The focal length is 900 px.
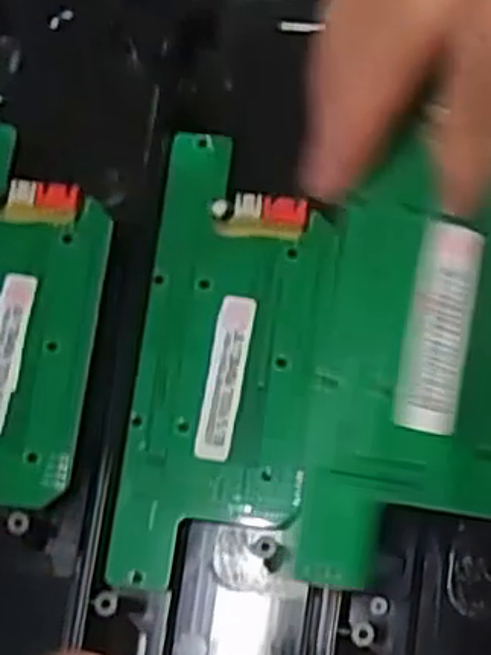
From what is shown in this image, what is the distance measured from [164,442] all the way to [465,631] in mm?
103

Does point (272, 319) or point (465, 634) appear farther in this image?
point (272, 319)

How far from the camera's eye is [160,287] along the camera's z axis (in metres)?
0.277

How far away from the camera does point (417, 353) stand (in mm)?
210

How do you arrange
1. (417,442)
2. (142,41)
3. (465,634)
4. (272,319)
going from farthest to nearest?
1. (142,41)
2. (272,319)
3. (465,634)
4. (417,442)

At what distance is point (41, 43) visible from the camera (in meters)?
0.314

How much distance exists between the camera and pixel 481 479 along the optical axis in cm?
20.2

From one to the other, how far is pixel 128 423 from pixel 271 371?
0.146 ft

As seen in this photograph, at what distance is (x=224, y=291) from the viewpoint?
0.275 metres

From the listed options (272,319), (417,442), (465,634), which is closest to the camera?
(417,442)

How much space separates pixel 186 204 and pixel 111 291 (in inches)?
1.38

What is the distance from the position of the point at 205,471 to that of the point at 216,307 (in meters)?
0.050

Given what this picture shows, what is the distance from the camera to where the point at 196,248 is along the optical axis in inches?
11.03

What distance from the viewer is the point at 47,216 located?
0.936 ft

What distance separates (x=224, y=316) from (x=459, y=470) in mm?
95

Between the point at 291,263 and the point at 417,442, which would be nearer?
the point at 417,442

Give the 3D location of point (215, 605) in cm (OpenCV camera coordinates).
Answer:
(-0.9, 8.0, 25.3)

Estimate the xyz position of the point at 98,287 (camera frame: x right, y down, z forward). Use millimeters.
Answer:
(-44, -11, 281)

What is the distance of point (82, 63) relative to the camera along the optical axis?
1.023 feet

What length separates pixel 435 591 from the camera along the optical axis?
0.246m

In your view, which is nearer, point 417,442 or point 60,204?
point 417,442

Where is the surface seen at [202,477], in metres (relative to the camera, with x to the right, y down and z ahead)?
(-0.012, 0.044, 0.258)

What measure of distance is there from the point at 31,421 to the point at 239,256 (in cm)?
7.9
